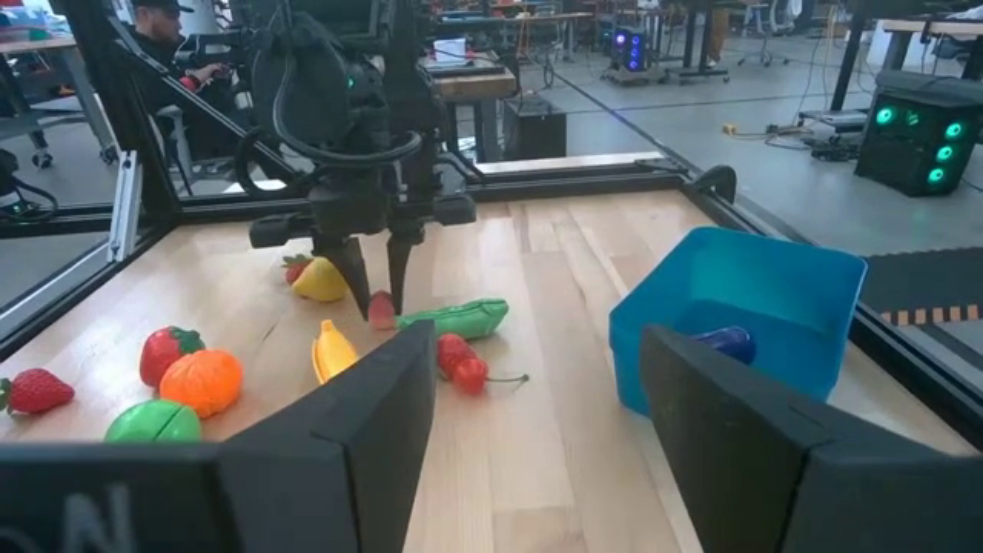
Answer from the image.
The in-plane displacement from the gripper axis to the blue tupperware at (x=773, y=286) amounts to 23 cm to the right and 10 cm down.
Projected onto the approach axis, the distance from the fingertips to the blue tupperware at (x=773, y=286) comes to 29 cm.
